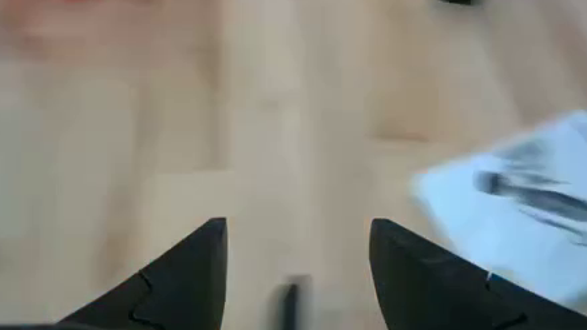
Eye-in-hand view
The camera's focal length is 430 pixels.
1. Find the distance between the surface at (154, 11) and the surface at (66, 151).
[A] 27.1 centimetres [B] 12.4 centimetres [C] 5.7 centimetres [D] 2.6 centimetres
B
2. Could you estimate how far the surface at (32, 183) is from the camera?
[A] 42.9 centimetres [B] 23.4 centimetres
B
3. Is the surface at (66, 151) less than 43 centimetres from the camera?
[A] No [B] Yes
B
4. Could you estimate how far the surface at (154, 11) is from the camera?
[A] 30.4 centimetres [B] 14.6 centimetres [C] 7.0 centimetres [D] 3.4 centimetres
A
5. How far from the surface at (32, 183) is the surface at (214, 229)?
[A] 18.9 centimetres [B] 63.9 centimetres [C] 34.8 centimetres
A
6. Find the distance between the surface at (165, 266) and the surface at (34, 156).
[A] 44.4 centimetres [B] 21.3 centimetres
B
